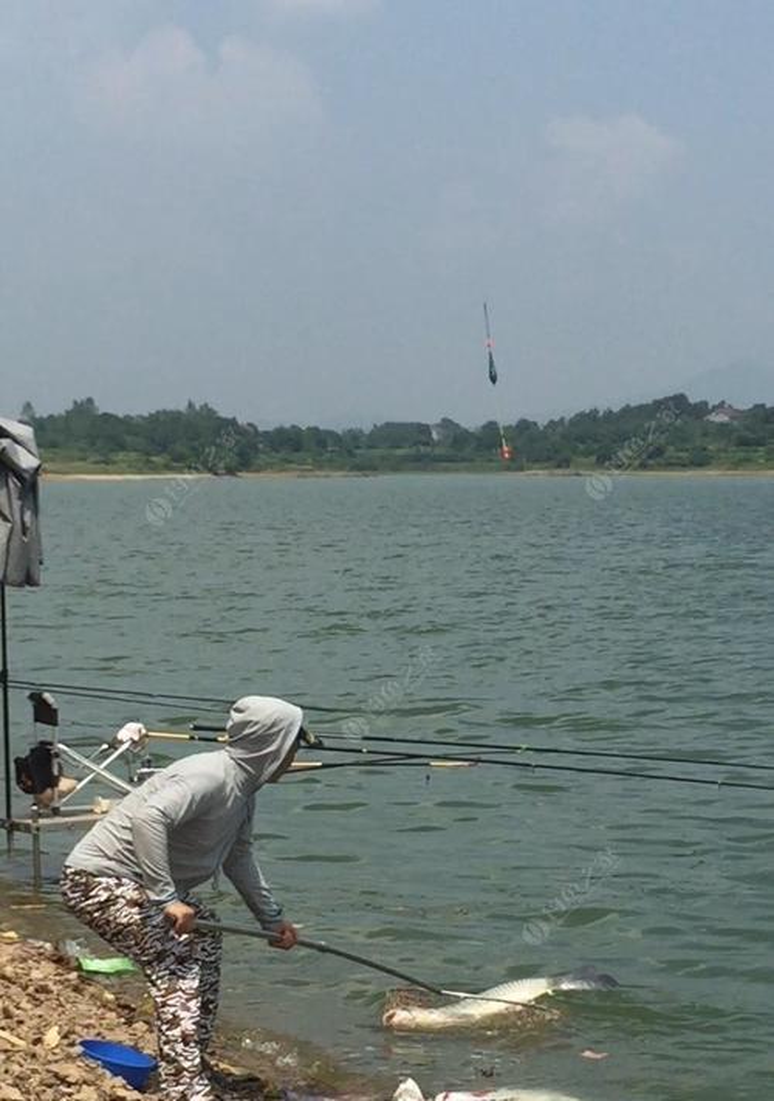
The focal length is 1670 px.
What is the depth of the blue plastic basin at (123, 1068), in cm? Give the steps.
Edge pixels: (80, 1042), (150, 1085)
Actual size ≈ 36.5 cm
Size in the image = sqrt((150 - 80)^2 + (1085 - 1042)^2) = 82 px
Depth = focal length * actual size / size in the image = 1670 * 36.5 / 82 = 743.4 cm
